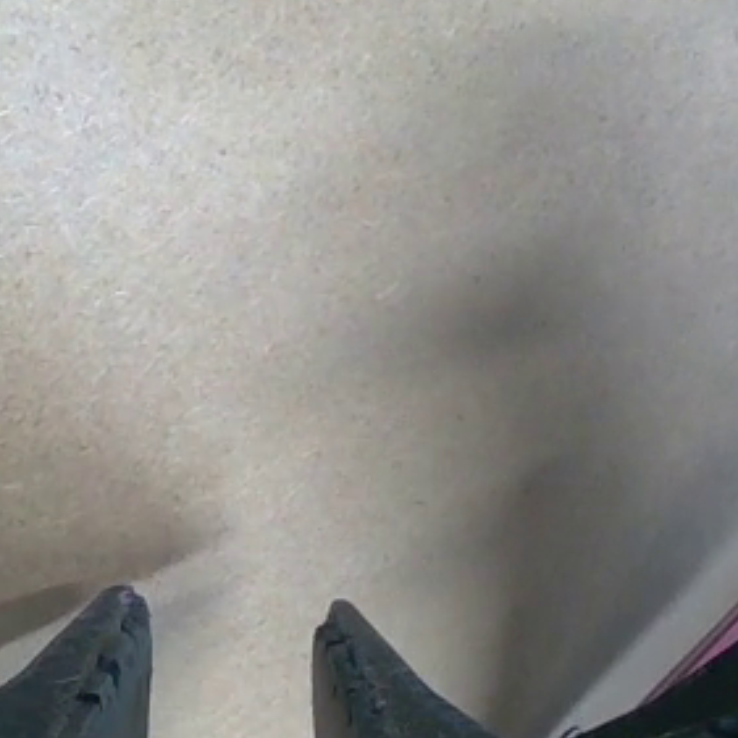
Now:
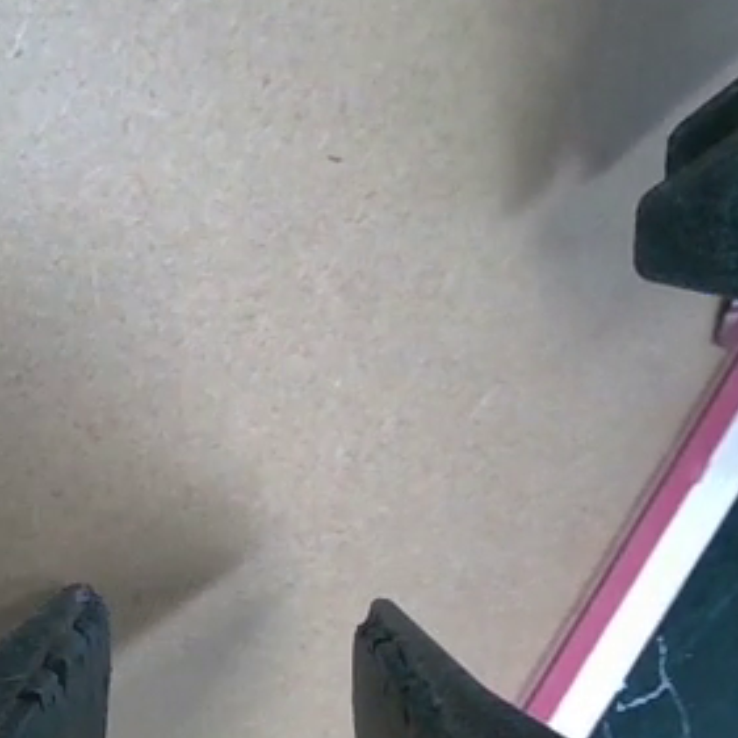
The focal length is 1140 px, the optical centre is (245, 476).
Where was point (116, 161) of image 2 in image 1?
out of view
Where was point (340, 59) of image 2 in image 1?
out of view
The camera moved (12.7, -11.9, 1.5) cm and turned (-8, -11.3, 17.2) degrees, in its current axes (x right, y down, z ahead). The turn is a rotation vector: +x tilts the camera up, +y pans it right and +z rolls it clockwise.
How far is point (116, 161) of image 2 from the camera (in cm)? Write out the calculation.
In image 1: out of view, so can't triangulate
Estimated depth ≈ 13.1 cm
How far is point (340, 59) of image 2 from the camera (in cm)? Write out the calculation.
In image 1: out of view, so can't triangulate
Estimated depth ≈ 14.0 cm
